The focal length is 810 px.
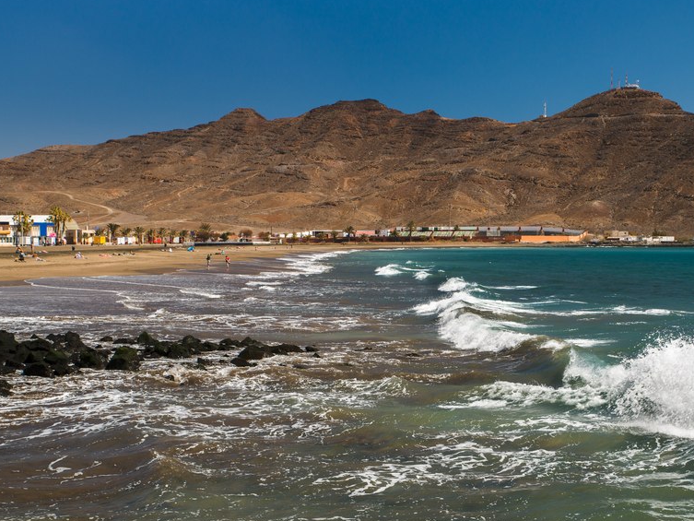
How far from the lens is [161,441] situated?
36.2 ft

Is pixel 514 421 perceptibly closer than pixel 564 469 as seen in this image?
No

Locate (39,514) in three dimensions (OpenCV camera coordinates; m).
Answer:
(-3.08, 2.55, 8.20)

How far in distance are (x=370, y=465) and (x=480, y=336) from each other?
12.4 m

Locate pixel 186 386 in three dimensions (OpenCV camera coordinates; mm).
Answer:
(-3024, 2401, 15420)

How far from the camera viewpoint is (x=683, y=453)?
33.5ft

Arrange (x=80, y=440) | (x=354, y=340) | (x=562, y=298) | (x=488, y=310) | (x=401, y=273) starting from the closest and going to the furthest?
(x=80, y=440) → (x=354, y=340) → (x=488, y=310) → (x=562, y=298) → (x=401, y=273)

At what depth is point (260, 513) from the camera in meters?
8.00

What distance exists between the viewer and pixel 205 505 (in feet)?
27.2

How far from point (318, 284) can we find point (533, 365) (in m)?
31.0

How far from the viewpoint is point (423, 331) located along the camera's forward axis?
2429cm

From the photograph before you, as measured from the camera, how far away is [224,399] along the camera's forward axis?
14.1 meters

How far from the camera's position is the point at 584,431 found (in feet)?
37.3

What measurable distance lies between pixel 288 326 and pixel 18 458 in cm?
1531

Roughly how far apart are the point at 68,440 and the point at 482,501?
6.04 metres

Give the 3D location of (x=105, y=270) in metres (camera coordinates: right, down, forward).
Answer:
(-17.21, 0.79, 59.14)

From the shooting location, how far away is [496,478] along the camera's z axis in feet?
30.1

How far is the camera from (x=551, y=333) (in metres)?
23.5

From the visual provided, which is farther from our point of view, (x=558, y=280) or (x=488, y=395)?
(x=558, y=280)

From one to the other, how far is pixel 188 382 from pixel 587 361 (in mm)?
8256

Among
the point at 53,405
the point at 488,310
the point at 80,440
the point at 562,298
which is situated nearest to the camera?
the point at 80,440

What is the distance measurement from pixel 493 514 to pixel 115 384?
32.1 feet

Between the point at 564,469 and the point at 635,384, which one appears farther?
the point at 635,384
